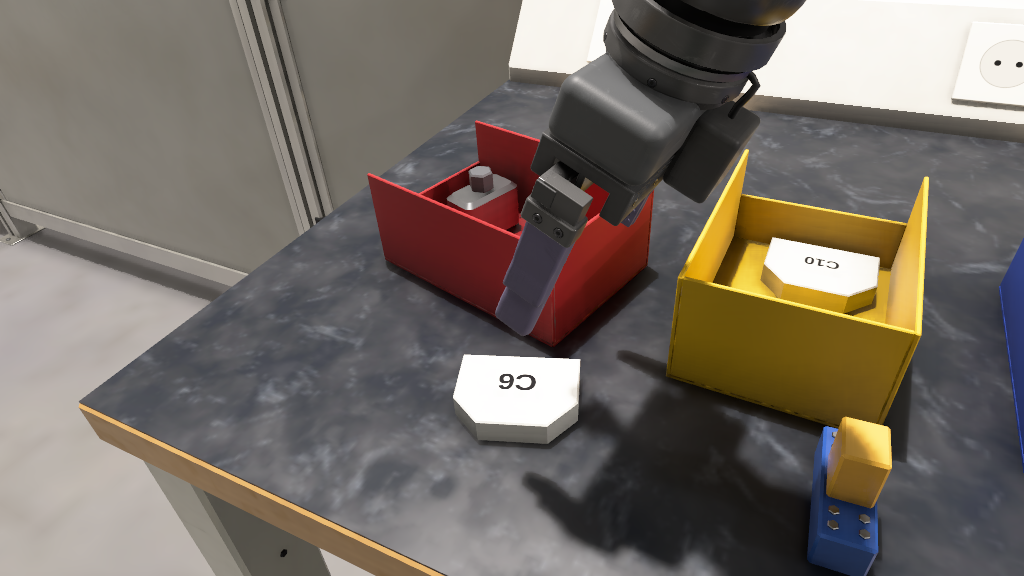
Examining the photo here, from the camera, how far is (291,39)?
123.8 centimetres

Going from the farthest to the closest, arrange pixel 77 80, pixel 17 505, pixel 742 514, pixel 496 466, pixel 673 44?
pixel 77 80 → pixel 17 505 → pixel 496 466 → pixel 742 514 → pixel 673 44

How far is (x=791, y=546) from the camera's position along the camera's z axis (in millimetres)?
341

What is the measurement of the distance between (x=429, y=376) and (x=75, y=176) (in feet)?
6.373

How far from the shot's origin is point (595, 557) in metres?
0.342

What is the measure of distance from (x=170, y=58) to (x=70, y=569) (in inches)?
42.34

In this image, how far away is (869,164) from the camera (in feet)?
2.189

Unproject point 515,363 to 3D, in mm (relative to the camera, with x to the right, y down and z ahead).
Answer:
(2, 51, 437)

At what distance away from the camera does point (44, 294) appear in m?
2.034

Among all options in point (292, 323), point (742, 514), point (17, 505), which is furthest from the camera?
point (17, 505)

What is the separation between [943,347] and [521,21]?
0.675m

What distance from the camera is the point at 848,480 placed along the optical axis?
0.321 meters

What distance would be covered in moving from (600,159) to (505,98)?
646 millimetres

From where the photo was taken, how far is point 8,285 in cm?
208.6

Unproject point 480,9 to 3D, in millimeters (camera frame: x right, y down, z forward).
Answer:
(-50, -441, 1026)

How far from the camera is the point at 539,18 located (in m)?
0.892

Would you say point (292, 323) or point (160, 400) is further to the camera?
point (292, 323)

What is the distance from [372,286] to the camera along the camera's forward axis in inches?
21.52

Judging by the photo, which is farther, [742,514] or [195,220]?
[195,220]

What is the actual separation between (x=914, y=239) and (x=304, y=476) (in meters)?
0.426

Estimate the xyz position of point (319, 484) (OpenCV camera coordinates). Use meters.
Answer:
(-0.116, 0.118, 0.389)

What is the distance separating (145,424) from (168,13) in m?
1.221

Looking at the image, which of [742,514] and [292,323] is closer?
[742,514]
